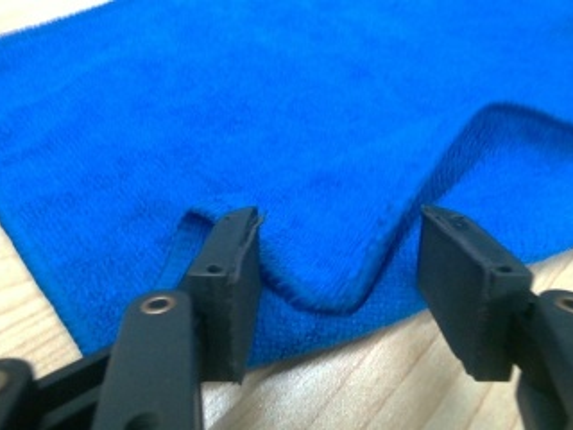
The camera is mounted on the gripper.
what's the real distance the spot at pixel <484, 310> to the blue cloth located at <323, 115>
4.3 in

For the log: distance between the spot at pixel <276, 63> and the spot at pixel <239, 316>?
5.3 in

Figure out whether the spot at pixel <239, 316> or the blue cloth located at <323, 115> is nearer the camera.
the spot at pixel <239, 316>

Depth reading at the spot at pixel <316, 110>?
6.3 in

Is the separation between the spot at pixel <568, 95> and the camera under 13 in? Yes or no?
yes

